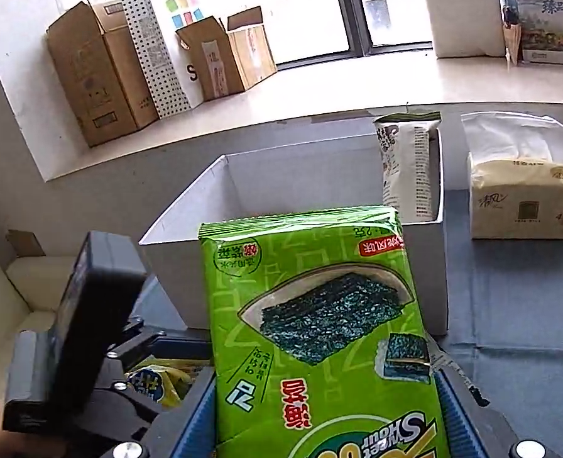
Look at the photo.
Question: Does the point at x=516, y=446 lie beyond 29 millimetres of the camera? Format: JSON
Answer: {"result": true}

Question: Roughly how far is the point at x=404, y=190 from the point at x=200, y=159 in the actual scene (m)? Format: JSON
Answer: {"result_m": 0.406}

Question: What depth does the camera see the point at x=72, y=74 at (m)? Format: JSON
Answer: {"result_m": 0.895}

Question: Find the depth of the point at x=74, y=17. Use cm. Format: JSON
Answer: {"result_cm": 78.4}

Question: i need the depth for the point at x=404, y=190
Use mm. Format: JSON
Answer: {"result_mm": 377}

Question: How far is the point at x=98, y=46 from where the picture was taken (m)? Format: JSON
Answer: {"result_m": 0.818}

